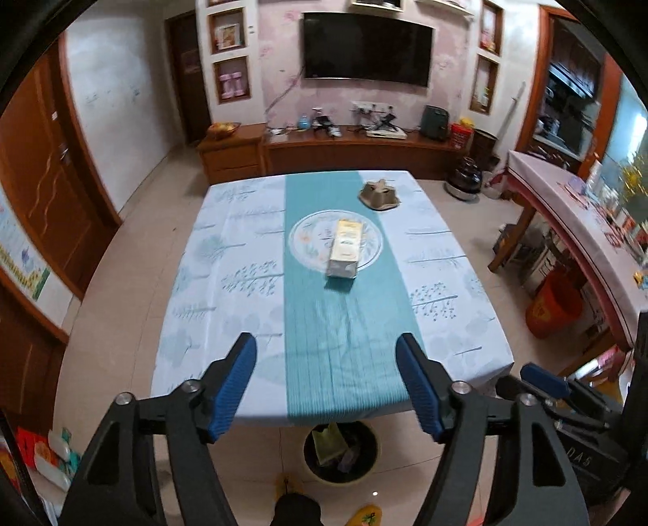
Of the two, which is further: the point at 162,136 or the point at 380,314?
the point at 162,136

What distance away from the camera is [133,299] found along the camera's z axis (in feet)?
3.89

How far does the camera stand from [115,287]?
123.6 cm

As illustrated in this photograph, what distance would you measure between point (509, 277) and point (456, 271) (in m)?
1.23

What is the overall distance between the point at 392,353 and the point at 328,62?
205.0 cm

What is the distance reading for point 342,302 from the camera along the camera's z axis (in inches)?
16.96

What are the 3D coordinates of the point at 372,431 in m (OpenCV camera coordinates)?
(0.144, 0.459, 0.615)

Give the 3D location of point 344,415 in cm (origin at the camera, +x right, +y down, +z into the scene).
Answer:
(3.2, 21.0, 32.8)

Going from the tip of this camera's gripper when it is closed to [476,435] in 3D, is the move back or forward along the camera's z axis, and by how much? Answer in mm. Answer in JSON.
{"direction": "back", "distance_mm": 75}

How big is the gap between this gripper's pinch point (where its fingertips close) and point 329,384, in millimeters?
245

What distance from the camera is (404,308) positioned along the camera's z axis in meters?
0.42

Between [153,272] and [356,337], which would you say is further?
[153,272]

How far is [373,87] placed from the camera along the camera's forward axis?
5.375 ft

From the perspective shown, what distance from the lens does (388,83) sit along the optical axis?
160.4cm

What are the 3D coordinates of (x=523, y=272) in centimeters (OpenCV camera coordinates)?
(133.0, -1.4, 127.0)

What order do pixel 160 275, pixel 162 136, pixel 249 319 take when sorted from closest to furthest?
pixel 249 319
pixel 160 275
pixel 162 136

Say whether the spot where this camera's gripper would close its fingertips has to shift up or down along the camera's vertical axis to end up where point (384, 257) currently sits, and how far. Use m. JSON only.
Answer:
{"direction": "up", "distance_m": 0.068}

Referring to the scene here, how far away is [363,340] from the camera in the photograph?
1.261ft

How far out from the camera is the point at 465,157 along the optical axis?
167.9cm

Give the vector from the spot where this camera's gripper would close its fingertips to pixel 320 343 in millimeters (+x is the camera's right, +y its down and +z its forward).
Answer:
(-4, 74, 251)

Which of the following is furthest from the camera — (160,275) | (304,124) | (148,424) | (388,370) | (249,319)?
(304,124)

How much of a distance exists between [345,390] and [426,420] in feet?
0.93

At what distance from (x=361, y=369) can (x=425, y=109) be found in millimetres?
2257

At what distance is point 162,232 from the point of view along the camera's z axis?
1.58 m

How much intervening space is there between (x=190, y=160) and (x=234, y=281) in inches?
107.74

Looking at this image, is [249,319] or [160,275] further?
[160,275]

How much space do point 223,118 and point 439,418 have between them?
2204 mm
